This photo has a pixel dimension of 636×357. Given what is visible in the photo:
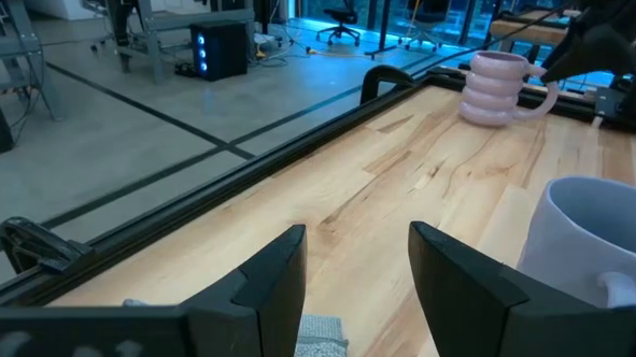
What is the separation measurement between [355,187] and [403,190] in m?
0.05

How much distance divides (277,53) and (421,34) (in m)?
1.99

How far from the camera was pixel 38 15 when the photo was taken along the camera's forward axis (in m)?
5.31

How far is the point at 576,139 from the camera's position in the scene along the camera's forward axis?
0.55 meters

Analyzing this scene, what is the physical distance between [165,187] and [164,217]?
1633 mm

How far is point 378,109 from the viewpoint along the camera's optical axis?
0.59 meters

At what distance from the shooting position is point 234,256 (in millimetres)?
296

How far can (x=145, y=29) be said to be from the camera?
116.01 inches

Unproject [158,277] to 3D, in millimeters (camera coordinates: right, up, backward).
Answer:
(-124, -78, -273)

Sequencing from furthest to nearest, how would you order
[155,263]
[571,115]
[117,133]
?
1. [117,133]
2. [571,115]
3. [155,263]

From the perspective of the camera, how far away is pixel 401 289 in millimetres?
273

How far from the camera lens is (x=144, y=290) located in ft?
0.86

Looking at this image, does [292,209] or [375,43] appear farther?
[375,43]

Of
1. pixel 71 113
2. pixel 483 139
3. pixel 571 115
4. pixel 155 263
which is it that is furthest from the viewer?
pixel 71 113

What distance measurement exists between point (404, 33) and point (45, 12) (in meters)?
5.25

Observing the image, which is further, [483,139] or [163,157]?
[163,157]

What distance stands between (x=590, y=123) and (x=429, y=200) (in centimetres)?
44.9

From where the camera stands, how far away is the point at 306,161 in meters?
0.44

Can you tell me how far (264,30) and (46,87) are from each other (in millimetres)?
2882

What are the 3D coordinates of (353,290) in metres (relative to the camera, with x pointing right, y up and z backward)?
(0.028, -0.088, -0.271)

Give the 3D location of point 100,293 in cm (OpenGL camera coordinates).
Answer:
(-16.0, -8.5, -25.8)

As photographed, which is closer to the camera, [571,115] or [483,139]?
[483,139]

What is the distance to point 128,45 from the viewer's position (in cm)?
335.6
